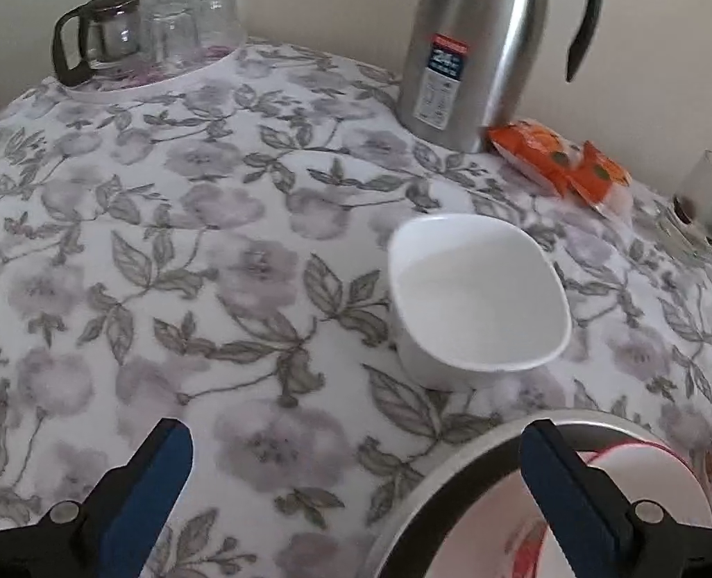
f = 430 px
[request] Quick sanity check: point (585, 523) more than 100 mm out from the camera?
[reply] no
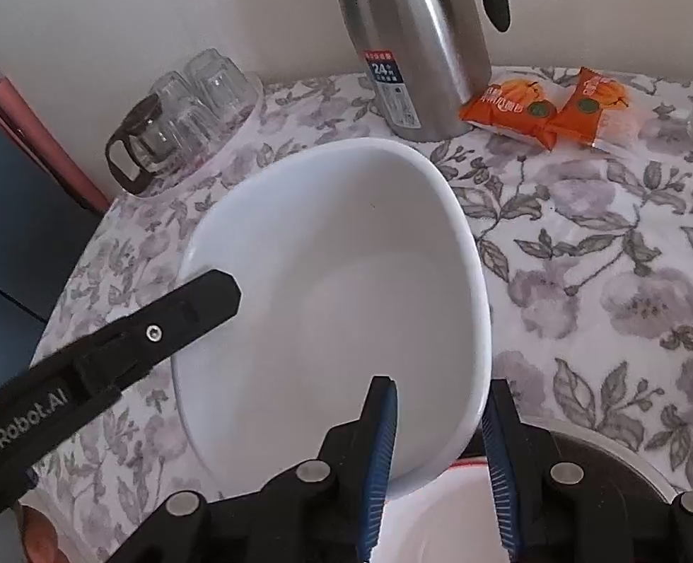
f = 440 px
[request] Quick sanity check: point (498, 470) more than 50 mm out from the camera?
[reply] yes
